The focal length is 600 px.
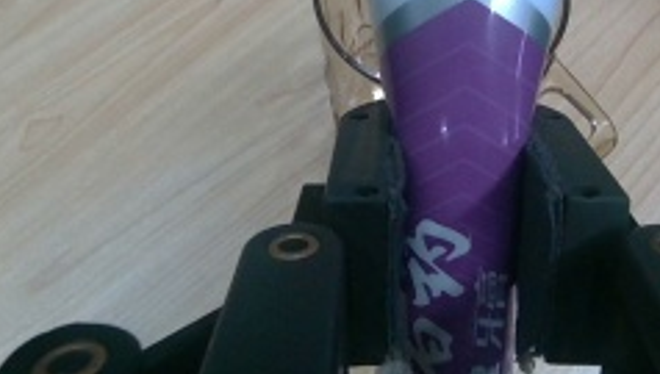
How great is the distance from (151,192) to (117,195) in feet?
0.045

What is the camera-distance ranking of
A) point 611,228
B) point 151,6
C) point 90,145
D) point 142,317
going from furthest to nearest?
point 151,6, point 90,145, point 142,317, point 611,228

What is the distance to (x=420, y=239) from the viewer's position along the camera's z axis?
0.088 metres

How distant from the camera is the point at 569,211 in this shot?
72 mm

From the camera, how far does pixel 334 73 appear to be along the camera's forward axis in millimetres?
189

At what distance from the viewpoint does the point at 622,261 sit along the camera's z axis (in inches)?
2.75

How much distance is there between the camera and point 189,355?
0.071 metres

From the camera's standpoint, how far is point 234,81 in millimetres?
280

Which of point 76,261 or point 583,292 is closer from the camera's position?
point 583,292

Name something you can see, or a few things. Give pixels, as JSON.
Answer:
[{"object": "clear amber glass mug", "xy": [350, 42]}]

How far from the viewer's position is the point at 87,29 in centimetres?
29.4

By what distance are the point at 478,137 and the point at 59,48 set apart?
0.262m

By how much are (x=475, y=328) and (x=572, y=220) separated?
0.025 m

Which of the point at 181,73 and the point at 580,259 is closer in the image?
the point at 580,259

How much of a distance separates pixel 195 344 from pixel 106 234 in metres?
0.204

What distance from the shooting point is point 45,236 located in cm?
26.2

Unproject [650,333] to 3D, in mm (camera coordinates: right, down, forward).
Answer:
(34, 16, 61)

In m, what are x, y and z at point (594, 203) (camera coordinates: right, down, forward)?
(0.033, 0.002, 0.072)
